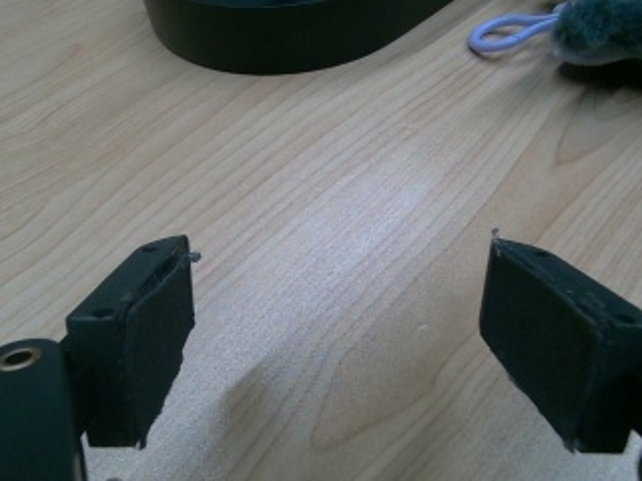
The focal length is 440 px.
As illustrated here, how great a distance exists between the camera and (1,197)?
0.523 ft

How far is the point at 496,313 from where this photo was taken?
93 mm

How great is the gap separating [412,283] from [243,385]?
0.190 ft

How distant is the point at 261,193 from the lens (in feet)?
0.514

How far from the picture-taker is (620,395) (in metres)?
0.069

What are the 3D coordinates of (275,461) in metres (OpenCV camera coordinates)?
(-0.011, 0.055, 0.107)

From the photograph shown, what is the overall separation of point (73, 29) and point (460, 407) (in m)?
0.261

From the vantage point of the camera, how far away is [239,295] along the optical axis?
5.25 inches

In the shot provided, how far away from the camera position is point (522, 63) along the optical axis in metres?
0.195

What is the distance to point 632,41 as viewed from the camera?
0.491 feet

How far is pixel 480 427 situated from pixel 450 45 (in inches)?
6.61

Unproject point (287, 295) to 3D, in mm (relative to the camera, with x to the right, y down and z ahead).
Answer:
(-10, 17, 133)

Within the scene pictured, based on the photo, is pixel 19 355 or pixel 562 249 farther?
pixel 562 249

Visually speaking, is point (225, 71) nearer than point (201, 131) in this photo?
No

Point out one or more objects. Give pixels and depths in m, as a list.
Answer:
- plush (622,31): 0.148 m

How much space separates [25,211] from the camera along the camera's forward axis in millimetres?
155

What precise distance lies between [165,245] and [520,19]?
0.648 feet
